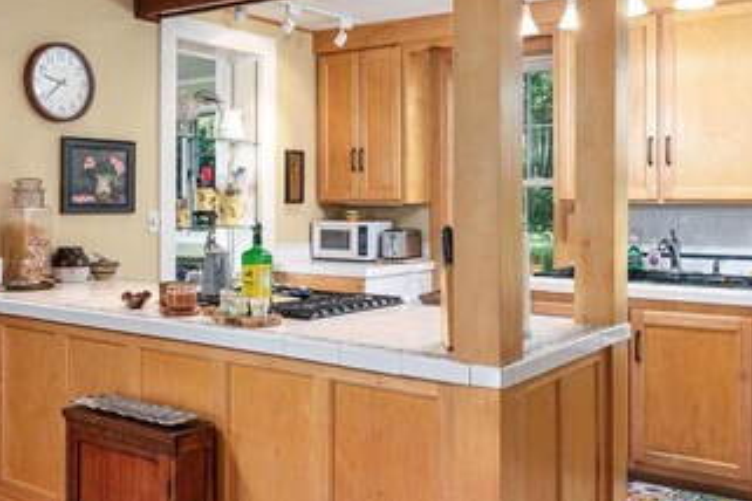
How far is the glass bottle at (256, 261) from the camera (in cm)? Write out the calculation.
Opposite edges: (258, 223), (255, 299)
Real size ~ 25.3 cm
Size in pixels = sqrt((258 - 255)**2 + (299 - 223)**2) = 76 px
Focal length ~ 880 px
Depth = focal length * real size / size in pixels = 880 * 25.3 / 76 = 292.9 cm
